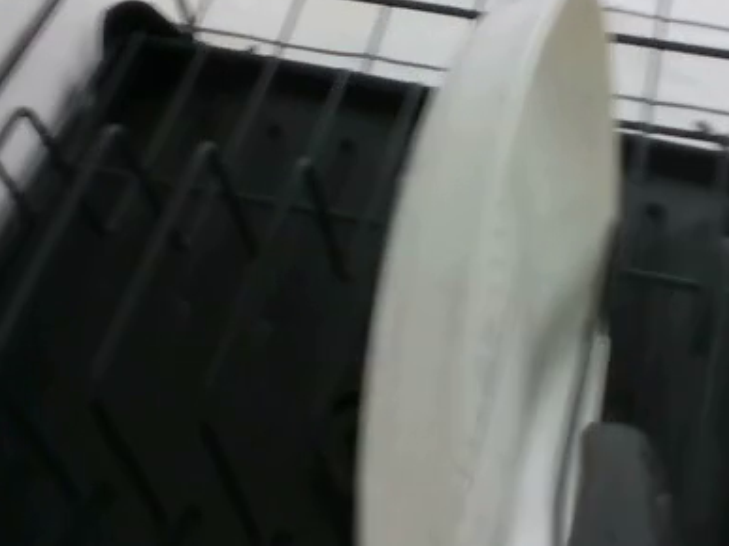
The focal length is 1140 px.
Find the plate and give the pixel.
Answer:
(494,324)

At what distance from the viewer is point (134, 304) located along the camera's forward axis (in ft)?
1.42

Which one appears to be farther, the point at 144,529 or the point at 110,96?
the point at 110,96

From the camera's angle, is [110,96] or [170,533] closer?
[170,533]

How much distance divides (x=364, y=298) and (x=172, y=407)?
0.257ft

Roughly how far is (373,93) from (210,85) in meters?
0.07

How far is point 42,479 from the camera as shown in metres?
0.40

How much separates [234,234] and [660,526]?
1.197 feet

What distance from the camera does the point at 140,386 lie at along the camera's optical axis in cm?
41.3

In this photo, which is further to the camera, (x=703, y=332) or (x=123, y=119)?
(x=123, y=119)

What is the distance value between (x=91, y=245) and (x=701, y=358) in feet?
0.76

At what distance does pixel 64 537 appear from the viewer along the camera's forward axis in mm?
381

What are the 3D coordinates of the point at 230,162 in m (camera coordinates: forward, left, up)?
(0.468, 0.054, 0.045)

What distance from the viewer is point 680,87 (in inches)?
18.82

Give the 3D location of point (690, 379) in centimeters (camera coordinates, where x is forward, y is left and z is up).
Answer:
(39.5, -11.3, -3.7)

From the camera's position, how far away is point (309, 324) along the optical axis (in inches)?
16.55

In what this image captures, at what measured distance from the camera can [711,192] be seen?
0.44 m

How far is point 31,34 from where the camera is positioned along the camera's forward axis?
0.45 m
